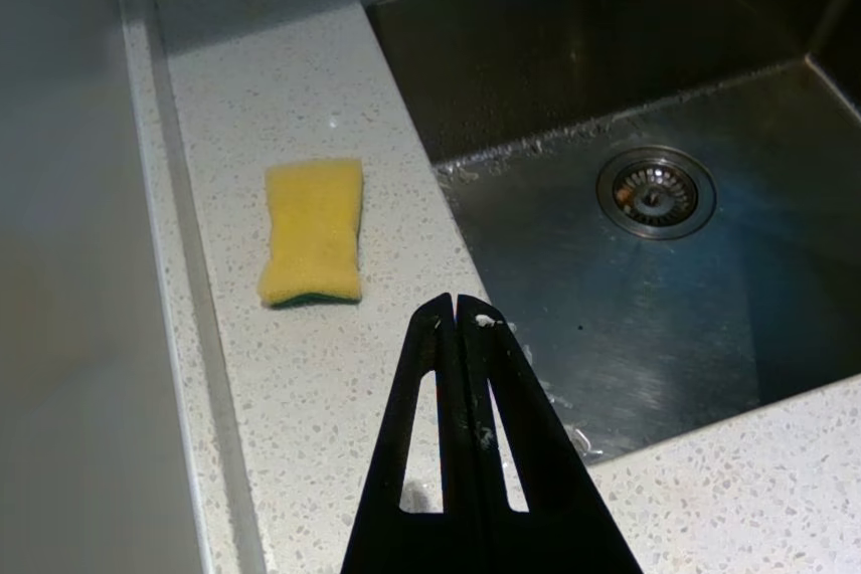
In the real world, how wide is the small yellow sponge at pixel (315, 187)? I need it in cm.
=> Approx. 5.1 centimetres.
How far does the small yellow sponge at pixel (315, 187) lie from the point of view of this shot? I need it in cm.
=> Approx. 39.1 centimetres.
